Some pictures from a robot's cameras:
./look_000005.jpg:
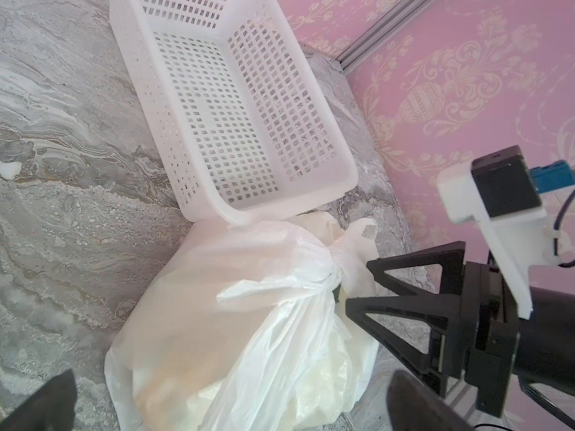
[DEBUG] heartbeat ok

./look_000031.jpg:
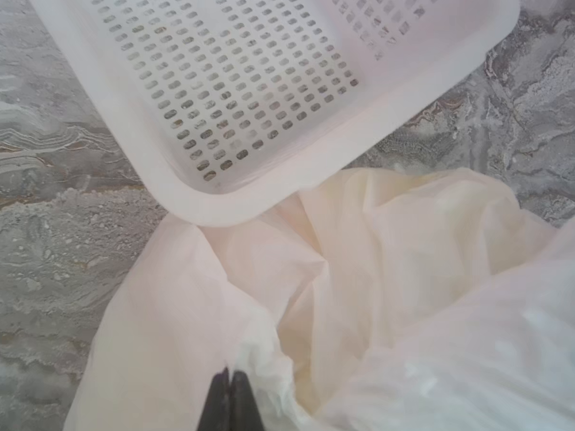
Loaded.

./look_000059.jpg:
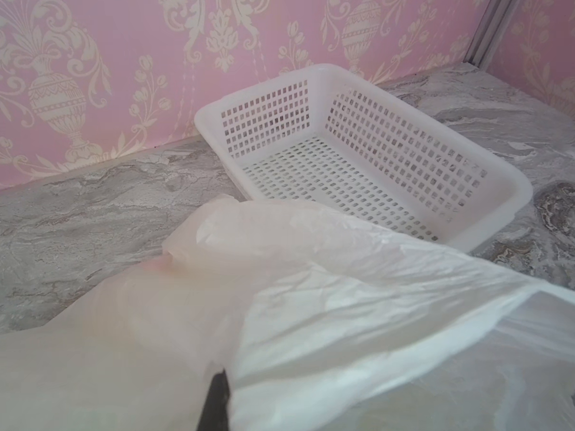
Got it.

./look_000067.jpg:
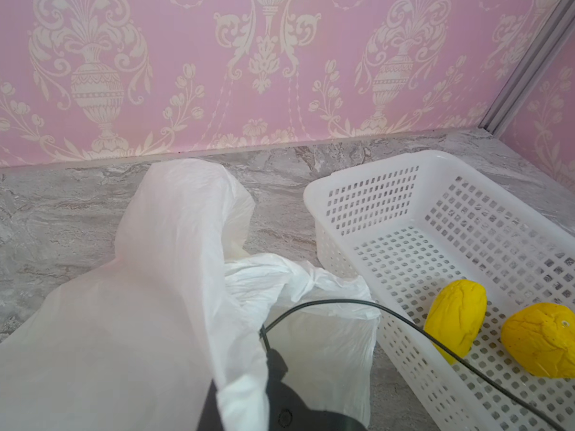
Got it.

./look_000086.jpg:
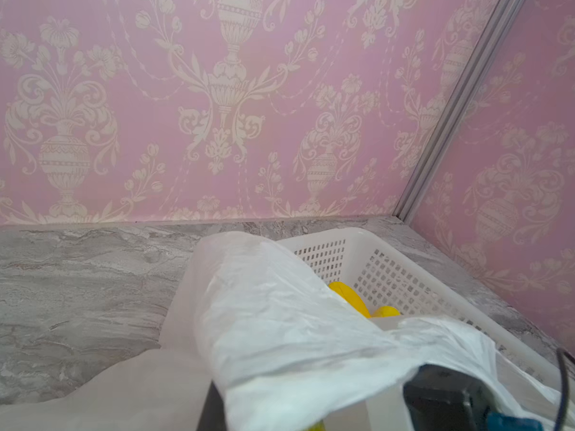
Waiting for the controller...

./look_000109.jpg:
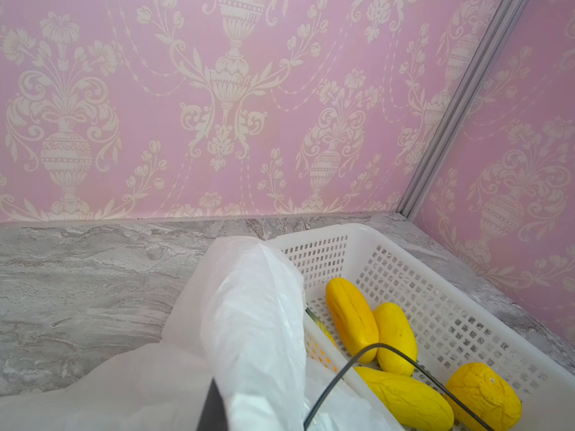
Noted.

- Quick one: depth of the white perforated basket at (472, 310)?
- Approximately 50.1 centimeters
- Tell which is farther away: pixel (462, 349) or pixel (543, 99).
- Pixel (543, 99)
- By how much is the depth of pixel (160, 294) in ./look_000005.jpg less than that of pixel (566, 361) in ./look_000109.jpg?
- 41.0 centimeters
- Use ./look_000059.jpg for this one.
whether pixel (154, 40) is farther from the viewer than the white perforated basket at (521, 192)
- Yes
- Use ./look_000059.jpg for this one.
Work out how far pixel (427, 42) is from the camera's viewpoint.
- Approximately 74.1 centimeters
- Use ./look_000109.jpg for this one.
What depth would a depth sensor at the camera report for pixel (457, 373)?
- Approximately 46.1 centimeters
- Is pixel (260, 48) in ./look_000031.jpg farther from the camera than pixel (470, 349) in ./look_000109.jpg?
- No
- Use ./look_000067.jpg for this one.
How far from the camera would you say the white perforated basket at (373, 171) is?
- Approximately 46.4 centimeters
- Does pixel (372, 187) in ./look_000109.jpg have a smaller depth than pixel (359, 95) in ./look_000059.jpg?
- No
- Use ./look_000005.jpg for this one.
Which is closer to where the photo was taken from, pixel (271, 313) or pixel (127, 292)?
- Pixel (271, 313)
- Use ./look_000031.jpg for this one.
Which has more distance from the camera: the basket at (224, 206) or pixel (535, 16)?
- Pixel (535, 16)
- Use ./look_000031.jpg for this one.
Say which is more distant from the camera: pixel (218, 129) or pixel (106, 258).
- Pixel (218, 129)
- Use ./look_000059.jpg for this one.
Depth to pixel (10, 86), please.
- Approximately 41.3 centimeters
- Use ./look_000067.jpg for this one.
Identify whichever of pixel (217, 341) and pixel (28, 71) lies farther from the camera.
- Pixel (28, 71)
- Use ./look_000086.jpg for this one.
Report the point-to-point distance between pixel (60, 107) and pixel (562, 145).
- Approximately 94.6 centimeters
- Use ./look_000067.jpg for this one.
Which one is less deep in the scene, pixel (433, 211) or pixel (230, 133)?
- Pixel (433, 211)
